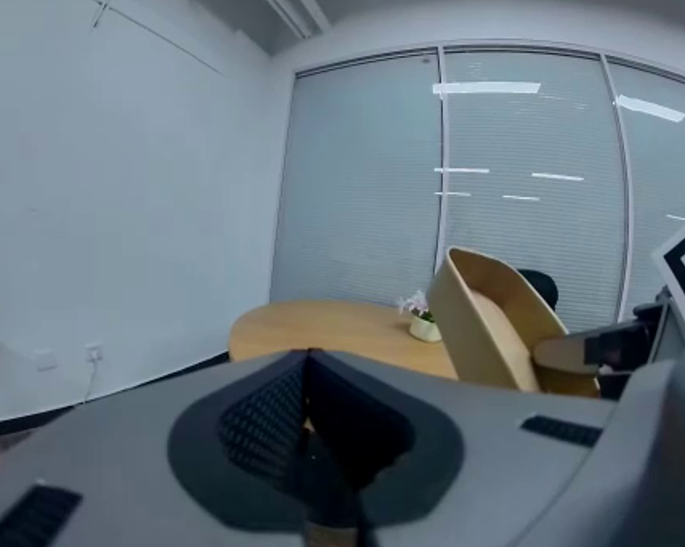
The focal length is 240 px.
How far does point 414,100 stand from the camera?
47.26 inches

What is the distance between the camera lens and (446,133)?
3.833 ft

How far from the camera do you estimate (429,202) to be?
1268mm

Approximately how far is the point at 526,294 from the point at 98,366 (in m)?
1.576

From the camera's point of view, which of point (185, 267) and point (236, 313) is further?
point (236, 313)

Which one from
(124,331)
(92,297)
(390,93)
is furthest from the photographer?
(390,93)

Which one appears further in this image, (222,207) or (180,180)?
(222,207)

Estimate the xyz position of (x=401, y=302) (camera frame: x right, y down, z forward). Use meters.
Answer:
(0.231, 0.114, 0.954)

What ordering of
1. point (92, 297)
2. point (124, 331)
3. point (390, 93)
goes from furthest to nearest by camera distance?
point (390, 93), point (124, 331), point (92, 297)

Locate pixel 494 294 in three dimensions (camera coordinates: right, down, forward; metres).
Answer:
(0.175, 0.027, 0.264)

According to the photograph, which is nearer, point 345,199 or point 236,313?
point 345,199

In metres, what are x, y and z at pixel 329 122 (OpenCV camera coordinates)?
(-0.059, -0.968, 1.373)

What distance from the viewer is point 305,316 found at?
1002 mm

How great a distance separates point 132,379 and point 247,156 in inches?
62.18

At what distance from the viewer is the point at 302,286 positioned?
1.557 m

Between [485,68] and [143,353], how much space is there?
2.533 metres

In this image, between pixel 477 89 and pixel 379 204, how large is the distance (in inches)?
35.23

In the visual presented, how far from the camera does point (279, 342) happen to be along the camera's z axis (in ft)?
2.386

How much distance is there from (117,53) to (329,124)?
4.140 feet

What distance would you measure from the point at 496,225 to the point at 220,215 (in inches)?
62.22

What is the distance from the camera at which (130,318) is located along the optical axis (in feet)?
3.136

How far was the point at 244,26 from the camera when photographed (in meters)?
1.089

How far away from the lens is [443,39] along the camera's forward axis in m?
1.057
